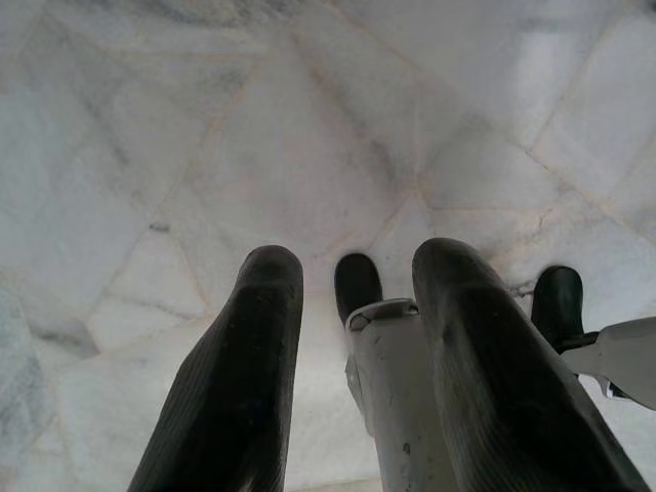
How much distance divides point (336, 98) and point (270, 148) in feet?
0.428

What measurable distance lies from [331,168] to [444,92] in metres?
0.213

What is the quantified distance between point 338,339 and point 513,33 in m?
0.554

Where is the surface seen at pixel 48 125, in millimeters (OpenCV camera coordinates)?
(-460, -193, 675)

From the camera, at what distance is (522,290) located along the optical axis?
655 millimetres

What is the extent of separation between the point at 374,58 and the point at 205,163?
0.311m

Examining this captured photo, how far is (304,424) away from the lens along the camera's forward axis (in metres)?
0.674

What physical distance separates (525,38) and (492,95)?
0.339 ft

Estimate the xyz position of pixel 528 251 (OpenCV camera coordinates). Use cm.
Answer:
(30.8, 1.1, 65.0)

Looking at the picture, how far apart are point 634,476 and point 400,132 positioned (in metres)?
0.632

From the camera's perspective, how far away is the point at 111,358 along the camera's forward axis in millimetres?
683

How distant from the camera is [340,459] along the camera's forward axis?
0.675m

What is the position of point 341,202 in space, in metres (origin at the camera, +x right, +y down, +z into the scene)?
(0.016, -0.065, 0.651)

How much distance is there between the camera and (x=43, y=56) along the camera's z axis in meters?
0.673

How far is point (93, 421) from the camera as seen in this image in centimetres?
69.3

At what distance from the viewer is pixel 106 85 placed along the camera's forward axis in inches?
26.40

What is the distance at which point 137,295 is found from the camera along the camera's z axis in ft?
2.208

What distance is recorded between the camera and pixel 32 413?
0.695m
